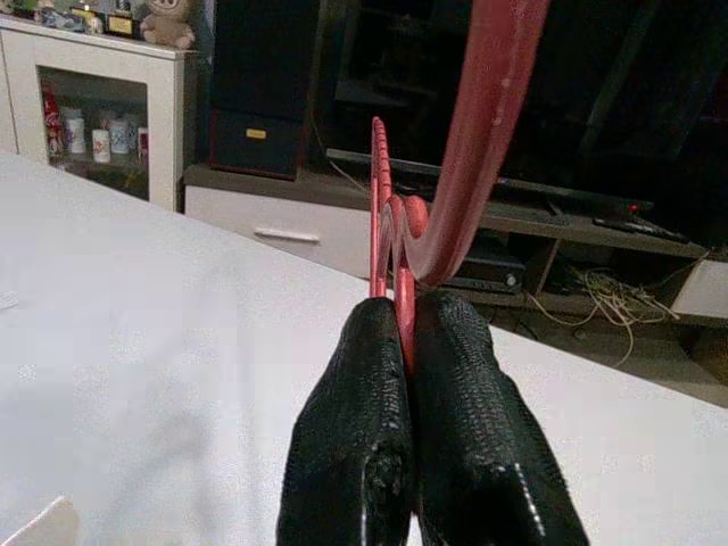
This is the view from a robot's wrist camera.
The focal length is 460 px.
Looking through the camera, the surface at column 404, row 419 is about 2.4 in away.
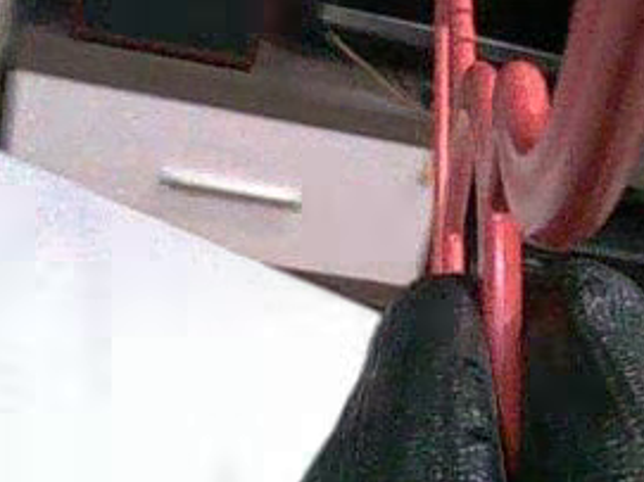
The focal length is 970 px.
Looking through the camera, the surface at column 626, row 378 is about 2.7 in away.
